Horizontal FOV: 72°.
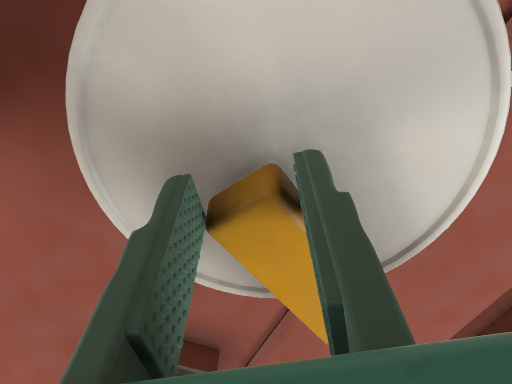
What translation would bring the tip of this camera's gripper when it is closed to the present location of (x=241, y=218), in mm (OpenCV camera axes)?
(-2, 18, -16)

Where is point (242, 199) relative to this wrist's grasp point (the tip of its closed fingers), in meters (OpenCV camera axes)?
(-0.002, 0.011, -0.016)

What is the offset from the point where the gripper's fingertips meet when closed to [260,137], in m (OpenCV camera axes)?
(0.005, -0.015, 0.005)

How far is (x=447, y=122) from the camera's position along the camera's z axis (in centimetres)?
14.6

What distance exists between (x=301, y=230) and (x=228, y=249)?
30 mm

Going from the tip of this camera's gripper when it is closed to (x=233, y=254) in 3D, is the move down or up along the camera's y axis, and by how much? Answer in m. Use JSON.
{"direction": "down", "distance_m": 0.033}

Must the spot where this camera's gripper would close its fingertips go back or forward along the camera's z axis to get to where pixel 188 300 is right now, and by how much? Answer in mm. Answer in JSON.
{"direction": "back", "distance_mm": 43}

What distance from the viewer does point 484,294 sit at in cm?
32.6

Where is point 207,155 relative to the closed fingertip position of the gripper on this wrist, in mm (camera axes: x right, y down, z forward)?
(-18, -8, 9)

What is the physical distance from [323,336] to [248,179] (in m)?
0.094

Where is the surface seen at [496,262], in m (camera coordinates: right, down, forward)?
(0.208, 0.061, 0.305)

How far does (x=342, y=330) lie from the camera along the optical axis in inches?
2.86

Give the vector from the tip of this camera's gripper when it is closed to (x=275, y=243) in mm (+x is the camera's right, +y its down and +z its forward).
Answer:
(11, 28, -8)

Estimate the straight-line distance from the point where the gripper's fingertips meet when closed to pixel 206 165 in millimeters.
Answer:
23

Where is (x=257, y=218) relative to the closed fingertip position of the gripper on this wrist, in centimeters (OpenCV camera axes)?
(0.4, 1.8, -1.6)

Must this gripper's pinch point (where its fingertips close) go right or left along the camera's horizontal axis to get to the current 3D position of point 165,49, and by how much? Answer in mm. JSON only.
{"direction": "left", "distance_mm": 31}

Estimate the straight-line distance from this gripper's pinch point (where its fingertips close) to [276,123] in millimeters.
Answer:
24

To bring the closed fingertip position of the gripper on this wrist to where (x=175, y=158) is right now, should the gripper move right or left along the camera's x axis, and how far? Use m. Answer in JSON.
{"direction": "left", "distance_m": 0.032}

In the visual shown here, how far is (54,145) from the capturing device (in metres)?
0.250
